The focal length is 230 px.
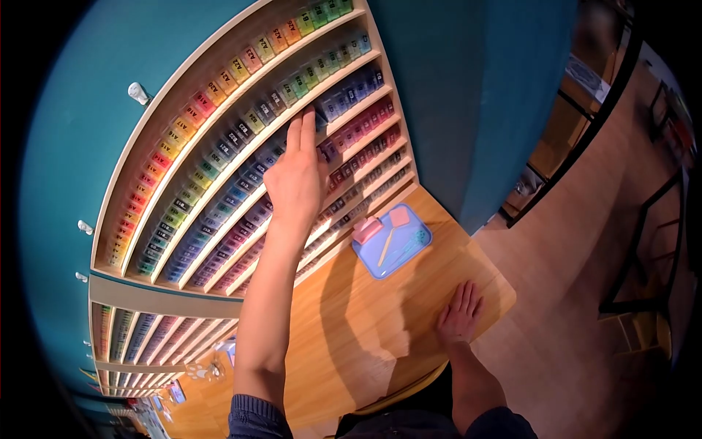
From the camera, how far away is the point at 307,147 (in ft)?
0.879

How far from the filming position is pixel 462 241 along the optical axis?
1.831ft

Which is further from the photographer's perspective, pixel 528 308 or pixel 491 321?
pixel 528 308

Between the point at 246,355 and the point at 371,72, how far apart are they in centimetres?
44.1

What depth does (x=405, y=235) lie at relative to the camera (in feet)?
1.996

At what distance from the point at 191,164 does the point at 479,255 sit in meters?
0.646

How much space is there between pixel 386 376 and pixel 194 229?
0.572m

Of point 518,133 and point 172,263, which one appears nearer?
point 172,263

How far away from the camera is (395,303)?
1.840ft

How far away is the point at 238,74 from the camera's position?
0.620ft

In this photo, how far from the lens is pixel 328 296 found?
63.0 centimetres

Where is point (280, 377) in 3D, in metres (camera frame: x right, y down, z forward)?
(-0.120, 0.233, 0.251)

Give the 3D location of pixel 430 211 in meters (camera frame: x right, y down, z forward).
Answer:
(0.188, -0.019, 0.611)

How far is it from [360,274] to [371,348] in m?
0.214

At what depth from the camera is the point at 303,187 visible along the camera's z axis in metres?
0.269

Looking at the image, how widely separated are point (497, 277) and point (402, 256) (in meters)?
0.269

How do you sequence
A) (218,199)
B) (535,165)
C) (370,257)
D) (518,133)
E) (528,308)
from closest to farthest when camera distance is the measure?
(218,199)
(518,133)
(370,257)
(535,165)
(528,308)

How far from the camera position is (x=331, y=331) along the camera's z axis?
58.8cm

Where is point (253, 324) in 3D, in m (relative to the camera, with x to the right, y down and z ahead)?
(-0.142, 0.138, 0.243)

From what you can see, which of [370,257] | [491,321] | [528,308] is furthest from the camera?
[528,308]

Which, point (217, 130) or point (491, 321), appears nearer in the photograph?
point (217, 130)

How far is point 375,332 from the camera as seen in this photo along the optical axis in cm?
55.3

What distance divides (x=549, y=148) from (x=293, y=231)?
96.0 cm
